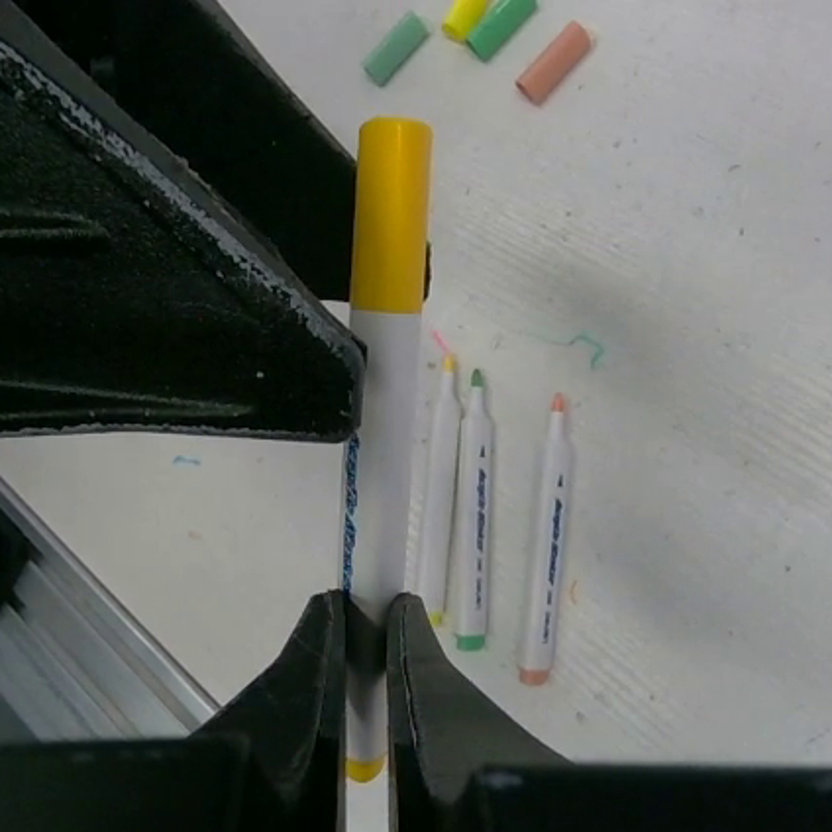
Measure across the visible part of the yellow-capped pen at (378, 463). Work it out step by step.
Real size ≈ 11.5 cm
Endpoints: (362, 780), (396, 118)
Size in the image = √((396 - 362)² + (780 - 118)²) = 663 px
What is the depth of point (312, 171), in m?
0.134
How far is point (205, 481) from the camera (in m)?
0.373
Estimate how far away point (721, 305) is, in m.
0.278
